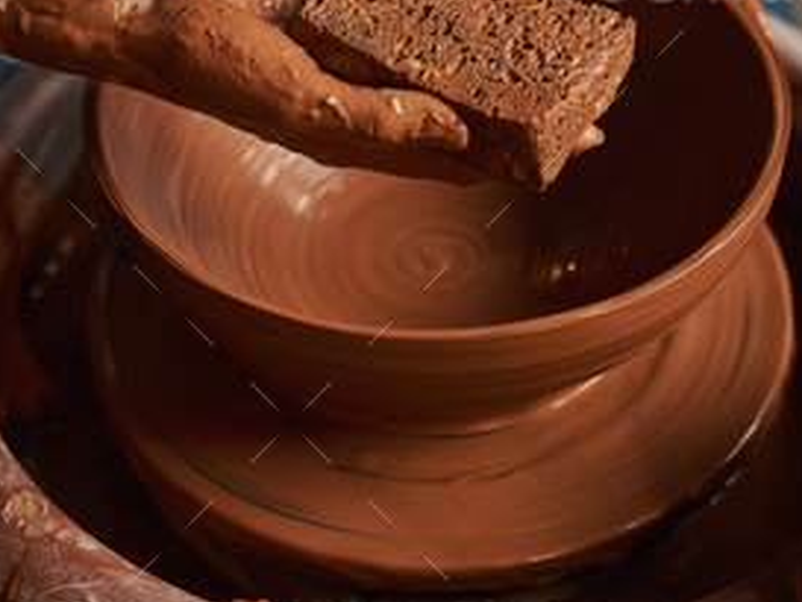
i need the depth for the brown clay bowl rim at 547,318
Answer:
21.0 in.
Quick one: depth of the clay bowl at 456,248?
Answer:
26.7 in.
